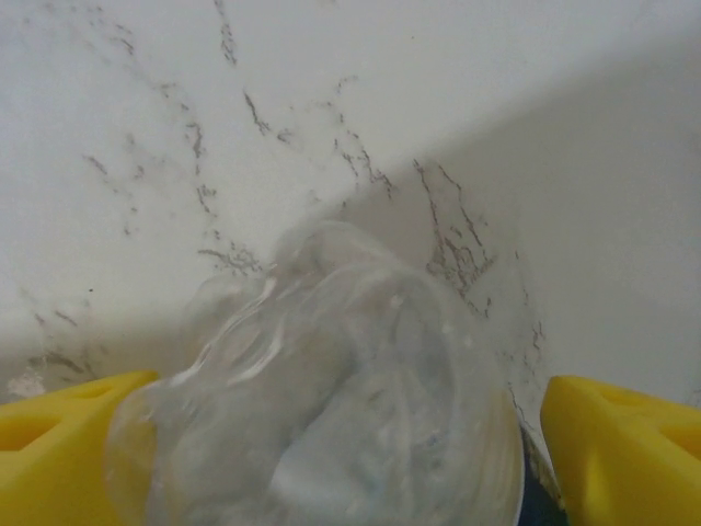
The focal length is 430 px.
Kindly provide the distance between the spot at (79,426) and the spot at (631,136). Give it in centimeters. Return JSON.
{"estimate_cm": 15.3}
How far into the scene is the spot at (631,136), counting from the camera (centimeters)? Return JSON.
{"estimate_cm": 12.6}
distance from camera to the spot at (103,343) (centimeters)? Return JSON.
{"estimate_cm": 9.4}
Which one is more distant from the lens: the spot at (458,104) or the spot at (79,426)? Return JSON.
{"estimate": "spot at (458,104)"}
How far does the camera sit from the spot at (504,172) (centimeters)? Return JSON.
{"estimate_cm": 11.5}
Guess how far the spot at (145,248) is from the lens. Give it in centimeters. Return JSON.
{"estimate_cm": 9.2}
